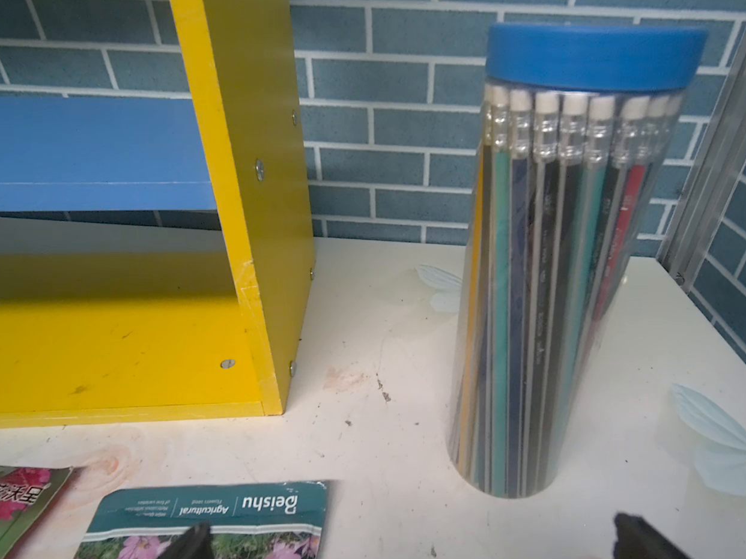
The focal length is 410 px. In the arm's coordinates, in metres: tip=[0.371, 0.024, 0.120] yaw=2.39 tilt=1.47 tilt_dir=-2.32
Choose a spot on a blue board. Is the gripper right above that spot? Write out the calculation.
Blue board: pixel (47, 131)
Going straight down, the gripper lands: below the image
Error right in the image ≈ -0.228 m
Error up in the image ≈ 0.211 m
Image right, in the arm's axes = (cos(yaw), sin(yaw)) = (cos(2.39), sin(2.39)) = (-0.731, 0.683)
Image up, in the arm's axes = (-sin(yaw), cos(yaw)) = (-0.683, -0.731)
Move = error right * image right + error up * image up = -0.228 * (-0.731, 0.683) + 0.211 * (-0.683, -0.731) = (0.023, -0.310) m
New position = tip + move = (0.371, 0.024) + (0.023, -0.310) = (0.394, -0.286) m
Distance to move = sqrt(0.023^2 + (-0.310)^2) = 0.311 m
Lined up (within 0.02 m)? 0.311 >= 0.02, so no
